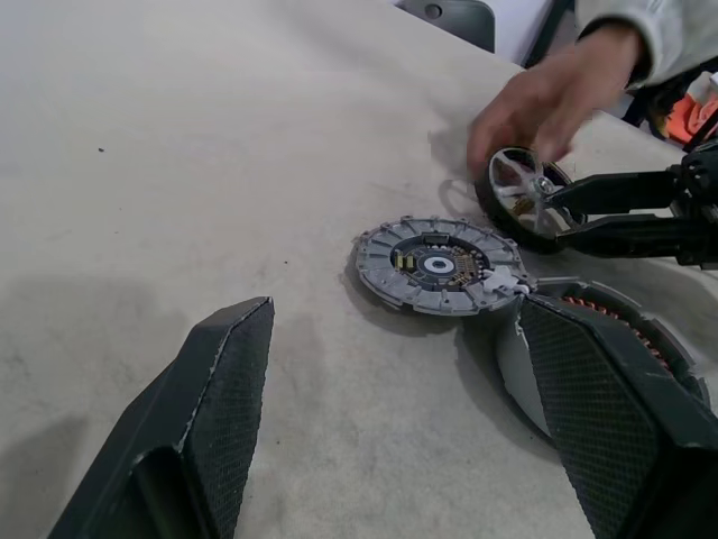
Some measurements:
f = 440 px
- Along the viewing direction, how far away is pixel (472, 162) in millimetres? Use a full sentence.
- The camera is separated from pixel (472, 162) by 340 mm.
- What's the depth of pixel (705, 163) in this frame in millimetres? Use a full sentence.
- Seen from the camera, pixel (705, 163) lies at a depth of 251 mm.
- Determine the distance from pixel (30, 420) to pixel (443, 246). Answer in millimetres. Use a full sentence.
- The real-world distance between pixel (30, 420) and pixel (443, 246) is approximately 204 mm.
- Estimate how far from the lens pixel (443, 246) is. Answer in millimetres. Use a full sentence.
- The image puts pixel (443, 246) at a depth of 256 mm.
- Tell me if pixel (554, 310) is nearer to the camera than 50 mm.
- no
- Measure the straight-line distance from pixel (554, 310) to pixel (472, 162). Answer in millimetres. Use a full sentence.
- The distance from pixel (554, 310) to pixel (472, 162) is 270 mm.
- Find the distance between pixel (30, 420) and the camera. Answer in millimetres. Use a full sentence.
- The depth of pixel (30, 420) is 143 mm.
